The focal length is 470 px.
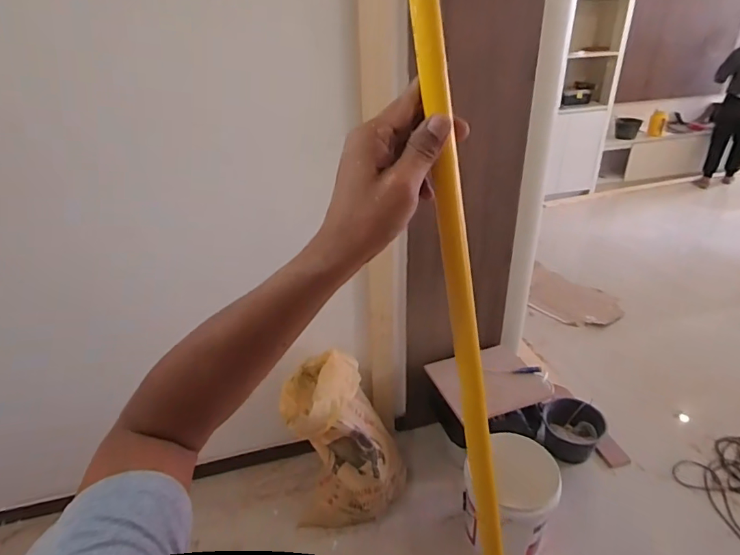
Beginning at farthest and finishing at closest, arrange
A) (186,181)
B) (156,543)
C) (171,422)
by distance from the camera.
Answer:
(186,181)
(171,422)
(156,543)

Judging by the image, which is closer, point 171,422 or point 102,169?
point 171,422

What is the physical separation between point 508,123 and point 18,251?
1.869 metres

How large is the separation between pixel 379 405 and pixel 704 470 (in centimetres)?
135.9

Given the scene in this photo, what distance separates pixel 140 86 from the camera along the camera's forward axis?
1.853 metres

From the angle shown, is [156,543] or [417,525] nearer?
[156,543]

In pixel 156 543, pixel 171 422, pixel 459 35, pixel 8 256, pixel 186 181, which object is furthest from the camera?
pixel 186 181

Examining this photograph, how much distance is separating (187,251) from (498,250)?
151.8 centimetres

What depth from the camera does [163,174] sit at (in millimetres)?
2134

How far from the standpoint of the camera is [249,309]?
0.368m

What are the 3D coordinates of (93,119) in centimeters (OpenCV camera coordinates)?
(-105.3, -60.2, 177.9)

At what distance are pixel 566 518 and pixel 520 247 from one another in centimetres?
105.2

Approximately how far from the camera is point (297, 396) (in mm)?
1776

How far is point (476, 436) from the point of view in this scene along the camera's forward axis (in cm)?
41.1

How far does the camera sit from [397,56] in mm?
1423

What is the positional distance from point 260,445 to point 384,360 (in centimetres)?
67.7

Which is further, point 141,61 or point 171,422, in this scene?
point 141,61

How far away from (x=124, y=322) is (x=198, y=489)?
34.31 inches

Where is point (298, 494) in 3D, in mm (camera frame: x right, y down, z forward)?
(-304, 925, 1992)

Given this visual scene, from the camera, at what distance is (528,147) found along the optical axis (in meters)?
1.645

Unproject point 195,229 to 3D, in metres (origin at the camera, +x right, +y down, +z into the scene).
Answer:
(-0.870, -0.238, 2.336)

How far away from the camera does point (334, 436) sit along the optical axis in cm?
164.5

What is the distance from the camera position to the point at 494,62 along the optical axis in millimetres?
1435
